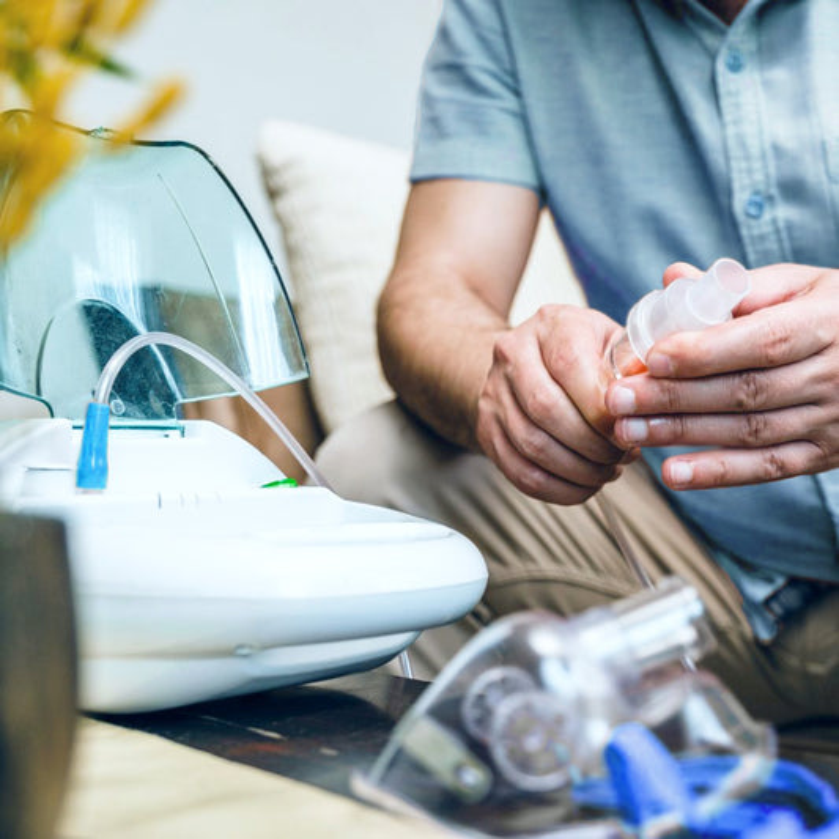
Prompt: What would a ruler say the blue tubing connector is, lengthwise?
Response: It's about 4.1 centimeters long.

Prompt: The blue tubing connector: how wide?
Response: About 1.1 centimeters, judging by the image.

Prompt: the nebulizer mask seen at (559, 717) broader than 4.6 centimeters
Response: Yes

Prompt: Longest side of the nebulizer mask seen at (559, 717) — how long?
Response: I make the nebulizer mask seen at (559, 717) about 14.1 centimeters.

Prompt: Given the nebulizer medication cup and the white pillow, return the one closer to the camera.
Response: Should be the nebulizer medication cup.

